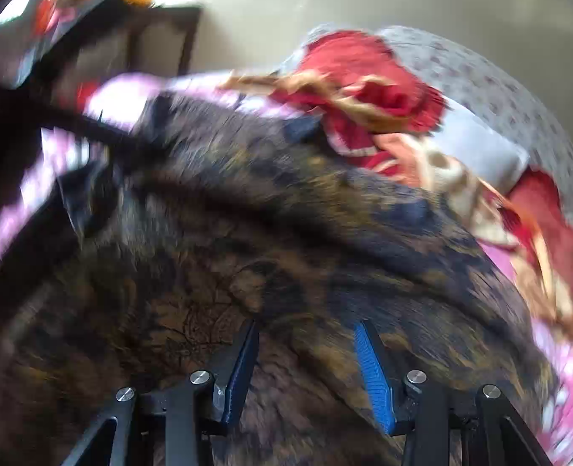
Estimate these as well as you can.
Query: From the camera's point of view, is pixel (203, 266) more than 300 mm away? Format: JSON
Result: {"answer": false}
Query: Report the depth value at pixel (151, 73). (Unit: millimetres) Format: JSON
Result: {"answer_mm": 1435}
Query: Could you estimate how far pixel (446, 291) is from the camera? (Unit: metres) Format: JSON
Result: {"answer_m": 0.163}
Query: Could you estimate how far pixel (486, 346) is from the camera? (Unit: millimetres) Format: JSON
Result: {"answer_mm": 140}
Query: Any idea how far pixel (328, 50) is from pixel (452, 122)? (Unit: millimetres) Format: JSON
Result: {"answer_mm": 381}
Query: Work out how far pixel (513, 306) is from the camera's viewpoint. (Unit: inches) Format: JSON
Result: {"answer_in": 5.9}
